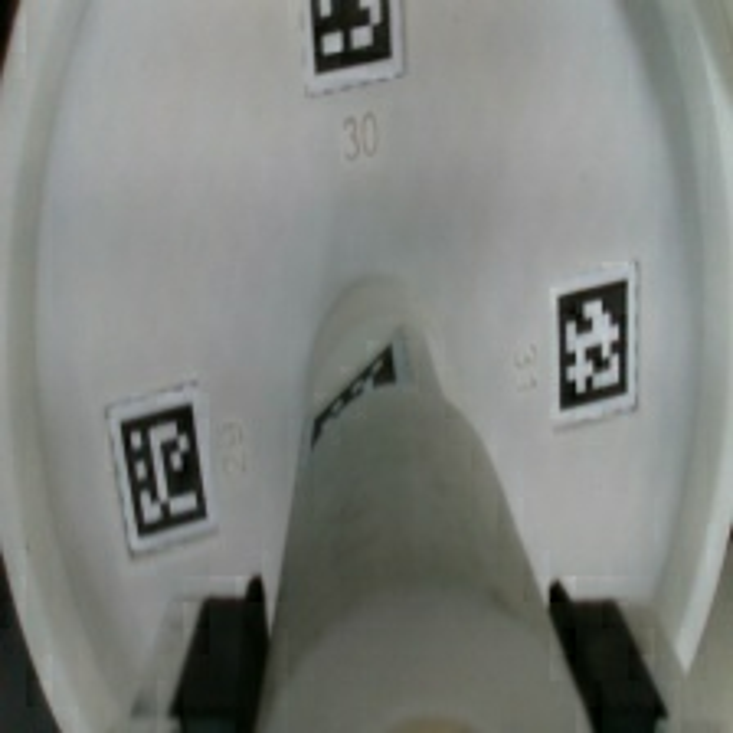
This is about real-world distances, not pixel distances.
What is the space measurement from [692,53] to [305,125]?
100 millimetres

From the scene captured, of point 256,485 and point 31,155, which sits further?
point 256,485

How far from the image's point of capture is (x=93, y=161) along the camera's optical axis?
133mm

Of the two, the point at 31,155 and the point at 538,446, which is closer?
the point at 31,155

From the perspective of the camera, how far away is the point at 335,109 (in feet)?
0.445

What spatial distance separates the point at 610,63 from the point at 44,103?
0.469 feet

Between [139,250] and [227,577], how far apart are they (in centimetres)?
5.9

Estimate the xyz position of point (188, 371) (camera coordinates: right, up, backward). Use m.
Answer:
(-0.051, -0.002, -0.144)

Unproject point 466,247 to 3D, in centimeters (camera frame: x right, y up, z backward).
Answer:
(2.6, 1.8, -14.4)

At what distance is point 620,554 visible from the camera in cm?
16.2

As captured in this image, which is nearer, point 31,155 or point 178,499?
point 31,155

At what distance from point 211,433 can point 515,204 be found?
0.093m

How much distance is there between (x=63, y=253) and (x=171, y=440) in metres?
0.039

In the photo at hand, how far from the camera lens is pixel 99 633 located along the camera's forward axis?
6.02 inches

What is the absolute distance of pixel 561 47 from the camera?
0.449 ft

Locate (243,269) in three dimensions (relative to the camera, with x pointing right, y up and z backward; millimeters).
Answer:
(-35, 14, -141)

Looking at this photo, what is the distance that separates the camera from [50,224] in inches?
5.28

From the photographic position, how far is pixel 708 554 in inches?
5.93

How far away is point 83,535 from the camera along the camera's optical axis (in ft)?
0.488

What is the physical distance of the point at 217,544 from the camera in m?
0.153

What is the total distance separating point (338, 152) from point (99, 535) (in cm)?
9.2
